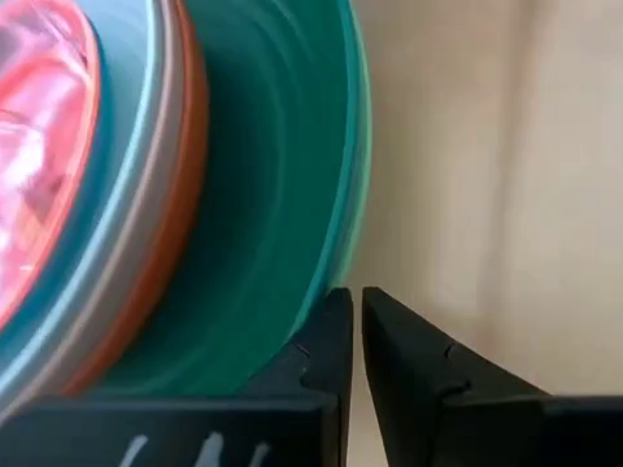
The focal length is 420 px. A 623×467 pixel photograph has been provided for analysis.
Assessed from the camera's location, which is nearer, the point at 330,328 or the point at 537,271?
the point at 330,328

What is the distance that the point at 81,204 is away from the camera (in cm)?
12.3

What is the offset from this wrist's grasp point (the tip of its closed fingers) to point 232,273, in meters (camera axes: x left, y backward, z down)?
(0.038, -0.036, -0.006)

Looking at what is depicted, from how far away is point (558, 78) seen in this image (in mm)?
142

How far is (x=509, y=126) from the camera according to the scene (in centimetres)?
14.5

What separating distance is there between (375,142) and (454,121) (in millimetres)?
30

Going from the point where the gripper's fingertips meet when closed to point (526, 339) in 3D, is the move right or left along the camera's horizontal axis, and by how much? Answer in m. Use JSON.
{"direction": "right", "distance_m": 0.056}

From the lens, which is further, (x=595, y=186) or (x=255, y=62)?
(x=255, y=62)

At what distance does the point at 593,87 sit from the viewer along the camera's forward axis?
13.6 centimetres

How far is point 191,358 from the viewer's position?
14.1 centimetres

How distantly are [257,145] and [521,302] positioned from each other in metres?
0.10

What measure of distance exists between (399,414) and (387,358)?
1.0 centimetres

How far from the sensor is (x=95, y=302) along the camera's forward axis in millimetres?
112

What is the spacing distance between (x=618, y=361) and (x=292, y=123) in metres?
0.13

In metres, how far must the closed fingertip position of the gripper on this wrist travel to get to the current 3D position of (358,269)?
0.05

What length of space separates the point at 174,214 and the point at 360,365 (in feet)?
0.27

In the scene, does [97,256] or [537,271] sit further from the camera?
[537,271]

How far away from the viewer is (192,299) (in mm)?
146

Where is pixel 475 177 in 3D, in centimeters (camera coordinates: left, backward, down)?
(-5.7, -14.6, -2.0)

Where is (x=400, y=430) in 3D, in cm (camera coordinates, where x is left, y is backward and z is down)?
(-1.6, -7.5, 3.5)

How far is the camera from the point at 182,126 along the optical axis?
12.5cm

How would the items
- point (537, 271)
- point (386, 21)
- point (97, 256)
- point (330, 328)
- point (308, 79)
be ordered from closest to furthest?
point (330, 328)
point (97, 256)
point (537, 271)
point (308, 79)
point (386, 21)

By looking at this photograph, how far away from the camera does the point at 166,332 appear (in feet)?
0.48

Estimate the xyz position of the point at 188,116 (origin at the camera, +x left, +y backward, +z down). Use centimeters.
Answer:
(3.7, -12.6, -3.5)

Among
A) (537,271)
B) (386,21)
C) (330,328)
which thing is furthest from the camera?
(386,21)

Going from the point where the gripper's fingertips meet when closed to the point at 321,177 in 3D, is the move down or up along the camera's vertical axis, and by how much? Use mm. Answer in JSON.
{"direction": "up", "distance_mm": 39}

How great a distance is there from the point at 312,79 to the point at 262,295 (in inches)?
3.09
